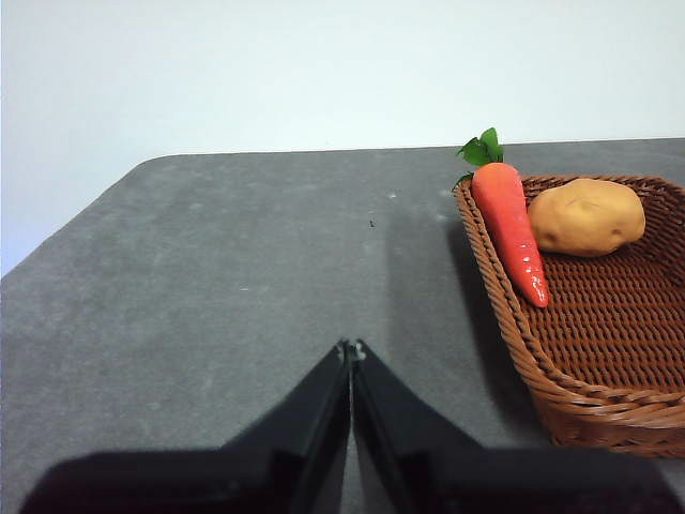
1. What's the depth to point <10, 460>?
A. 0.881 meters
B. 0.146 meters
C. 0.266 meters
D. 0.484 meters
C
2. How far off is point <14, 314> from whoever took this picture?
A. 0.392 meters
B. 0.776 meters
A
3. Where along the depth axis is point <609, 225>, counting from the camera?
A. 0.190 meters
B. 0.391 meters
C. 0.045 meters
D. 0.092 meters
B
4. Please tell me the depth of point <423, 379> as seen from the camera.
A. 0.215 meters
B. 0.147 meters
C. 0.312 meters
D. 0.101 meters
C
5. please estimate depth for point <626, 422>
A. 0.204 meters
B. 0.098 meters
A
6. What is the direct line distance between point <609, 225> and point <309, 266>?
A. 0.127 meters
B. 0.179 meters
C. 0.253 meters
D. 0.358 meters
C
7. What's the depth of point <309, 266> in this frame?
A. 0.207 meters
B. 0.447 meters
B
